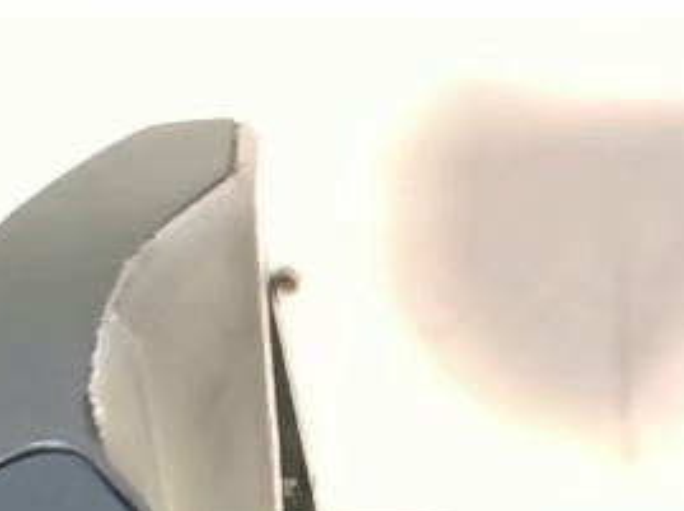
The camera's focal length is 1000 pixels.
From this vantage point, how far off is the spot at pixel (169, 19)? Approximately 24.3cm
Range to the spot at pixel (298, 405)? Approximately 29.5cm
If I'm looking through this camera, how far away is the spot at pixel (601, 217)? Approximately 25.6cm
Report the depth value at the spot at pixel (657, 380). Approximately 27.7cm
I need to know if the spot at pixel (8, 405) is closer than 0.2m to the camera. Yes
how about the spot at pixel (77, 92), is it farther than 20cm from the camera Yes
